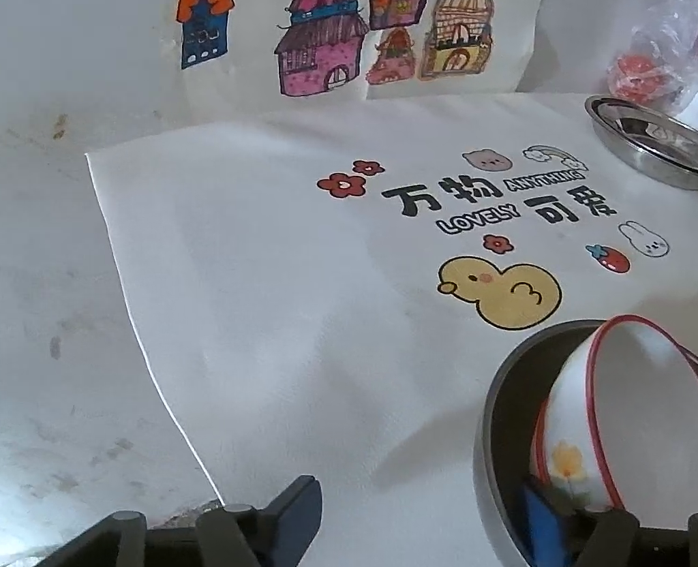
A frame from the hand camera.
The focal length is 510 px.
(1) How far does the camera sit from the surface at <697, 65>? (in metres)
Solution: 0.473 metres
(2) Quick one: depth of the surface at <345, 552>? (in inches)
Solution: 6.4 inches
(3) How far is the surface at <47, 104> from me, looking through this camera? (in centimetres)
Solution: 31.7 centimetres
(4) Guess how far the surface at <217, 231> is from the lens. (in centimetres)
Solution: 29.2 centimetres
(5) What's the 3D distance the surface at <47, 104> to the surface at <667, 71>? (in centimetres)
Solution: 64.8 centimetres
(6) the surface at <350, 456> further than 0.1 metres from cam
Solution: yes
